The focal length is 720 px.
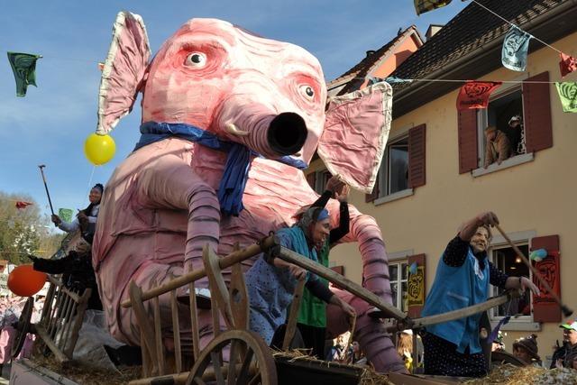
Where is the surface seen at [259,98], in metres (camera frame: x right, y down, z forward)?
(-0.18, -0.57, 4.41)

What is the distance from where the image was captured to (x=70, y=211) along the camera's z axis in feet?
47.5

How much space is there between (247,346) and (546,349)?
22.9 ft

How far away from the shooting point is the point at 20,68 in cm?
668

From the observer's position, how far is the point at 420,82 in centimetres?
1119

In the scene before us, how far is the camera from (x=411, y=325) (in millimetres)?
3062

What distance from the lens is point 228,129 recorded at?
4.24 meters

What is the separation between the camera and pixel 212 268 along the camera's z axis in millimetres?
2838

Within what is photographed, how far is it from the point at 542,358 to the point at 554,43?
155 inches

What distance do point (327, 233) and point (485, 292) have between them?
85 centimetres

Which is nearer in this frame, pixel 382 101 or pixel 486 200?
pixel 382 101

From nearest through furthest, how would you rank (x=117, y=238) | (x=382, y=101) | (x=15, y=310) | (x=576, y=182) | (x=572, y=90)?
(x=117, y=238) → (x=382, y=101) → (x=572, y=90) → (x=576, y=182) → (x=15, y=310)

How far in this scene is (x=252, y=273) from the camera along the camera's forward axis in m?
3.21

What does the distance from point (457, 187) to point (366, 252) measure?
21.9 feet

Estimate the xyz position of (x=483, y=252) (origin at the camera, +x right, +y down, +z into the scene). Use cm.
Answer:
(98, 30, 362)

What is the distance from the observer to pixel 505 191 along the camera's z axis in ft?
31.8

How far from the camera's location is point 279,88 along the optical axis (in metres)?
4.68

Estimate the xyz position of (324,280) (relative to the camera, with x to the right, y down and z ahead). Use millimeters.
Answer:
(171, 425, 3477)

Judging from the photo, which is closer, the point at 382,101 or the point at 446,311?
the point at 446,311

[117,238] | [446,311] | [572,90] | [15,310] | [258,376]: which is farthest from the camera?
[15,310]

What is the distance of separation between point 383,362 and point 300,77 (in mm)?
1995

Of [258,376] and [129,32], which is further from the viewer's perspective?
[129,32]

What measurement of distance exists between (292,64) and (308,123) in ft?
1.36
